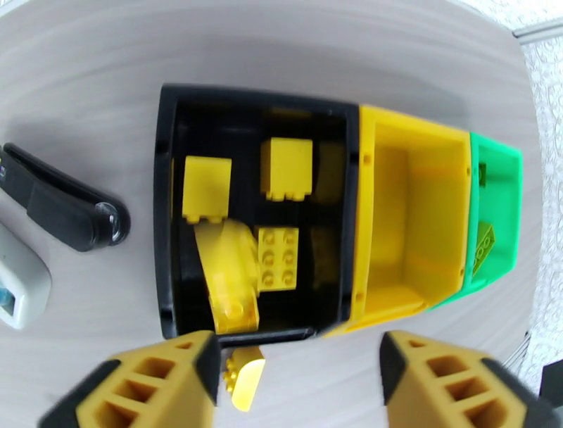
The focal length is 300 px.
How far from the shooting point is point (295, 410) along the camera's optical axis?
0.27m

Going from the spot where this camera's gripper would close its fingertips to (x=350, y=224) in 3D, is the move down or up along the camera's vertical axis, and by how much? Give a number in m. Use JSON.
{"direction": "up", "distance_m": 0.038}

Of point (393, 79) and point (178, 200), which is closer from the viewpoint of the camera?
point (178, 200)

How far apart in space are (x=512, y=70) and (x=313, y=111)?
511 mm

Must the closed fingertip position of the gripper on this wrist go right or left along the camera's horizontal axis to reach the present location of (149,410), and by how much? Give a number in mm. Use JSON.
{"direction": "left", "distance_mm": 32}

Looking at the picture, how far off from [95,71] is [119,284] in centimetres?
17.6

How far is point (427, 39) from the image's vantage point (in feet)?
0.97

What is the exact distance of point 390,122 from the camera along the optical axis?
0.595ft

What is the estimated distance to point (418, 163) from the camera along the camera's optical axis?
0.27 m

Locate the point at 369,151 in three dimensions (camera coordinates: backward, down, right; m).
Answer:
(-0.179, -0.035, 0.049)

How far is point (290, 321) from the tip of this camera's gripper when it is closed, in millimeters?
135

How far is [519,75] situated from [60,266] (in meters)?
0.75

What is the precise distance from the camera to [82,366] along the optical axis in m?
0.19

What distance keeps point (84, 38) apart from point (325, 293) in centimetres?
29.0

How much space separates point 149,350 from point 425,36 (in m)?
0.40

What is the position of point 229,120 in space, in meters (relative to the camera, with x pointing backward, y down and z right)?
(-0.189, -0.058, -0.041)

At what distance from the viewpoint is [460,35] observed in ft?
1.06

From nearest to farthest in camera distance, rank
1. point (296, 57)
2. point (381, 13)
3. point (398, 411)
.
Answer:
point (398, 411) < point (296, 57) < point (381, 13)

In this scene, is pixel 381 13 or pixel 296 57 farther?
pixel 381 13

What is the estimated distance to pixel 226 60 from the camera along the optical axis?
0.718 feet

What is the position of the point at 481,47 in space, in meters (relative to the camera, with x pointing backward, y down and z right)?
(-0.344, -0.259, 0.308)

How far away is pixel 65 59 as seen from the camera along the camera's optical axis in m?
0.17

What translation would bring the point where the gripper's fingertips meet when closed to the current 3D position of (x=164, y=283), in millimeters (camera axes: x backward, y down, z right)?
(-53, -8, -70)

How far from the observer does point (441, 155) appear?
240 mm

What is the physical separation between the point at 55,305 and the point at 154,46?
0.775ft

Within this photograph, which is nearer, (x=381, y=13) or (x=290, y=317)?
(x=290, y=317)

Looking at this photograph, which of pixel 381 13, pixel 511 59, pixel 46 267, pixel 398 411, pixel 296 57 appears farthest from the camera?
pixel 511 59
